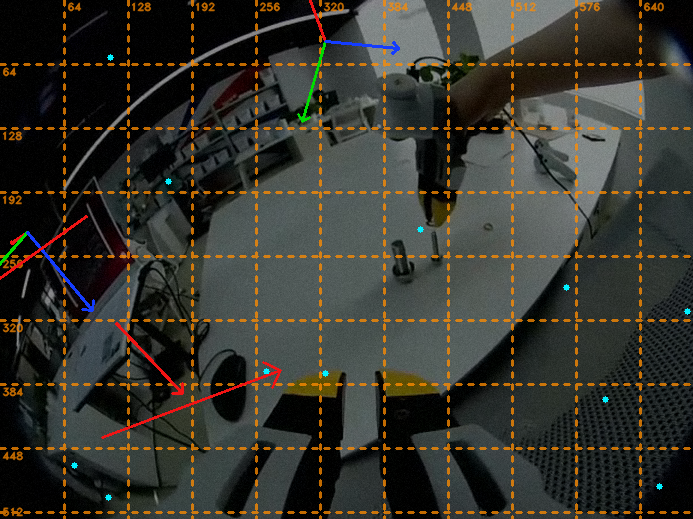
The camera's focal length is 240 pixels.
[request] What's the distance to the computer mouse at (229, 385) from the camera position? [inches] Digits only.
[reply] 12
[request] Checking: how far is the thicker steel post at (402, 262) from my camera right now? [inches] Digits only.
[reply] 14
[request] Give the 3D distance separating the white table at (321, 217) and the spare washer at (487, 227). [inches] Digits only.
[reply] 16
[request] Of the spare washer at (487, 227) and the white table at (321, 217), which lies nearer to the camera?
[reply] spare washer
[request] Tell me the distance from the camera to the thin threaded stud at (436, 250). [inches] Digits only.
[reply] 14
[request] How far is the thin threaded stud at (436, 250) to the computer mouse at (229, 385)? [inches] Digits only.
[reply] 15
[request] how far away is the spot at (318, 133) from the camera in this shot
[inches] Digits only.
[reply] 108
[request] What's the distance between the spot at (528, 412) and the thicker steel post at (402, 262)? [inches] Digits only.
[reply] 11
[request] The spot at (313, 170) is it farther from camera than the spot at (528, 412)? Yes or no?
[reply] Yes
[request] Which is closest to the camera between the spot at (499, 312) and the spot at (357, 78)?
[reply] spot at (499, 312)
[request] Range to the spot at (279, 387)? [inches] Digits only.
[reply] 12
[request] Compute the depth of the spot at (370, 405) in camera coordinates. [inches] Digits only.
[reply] 10
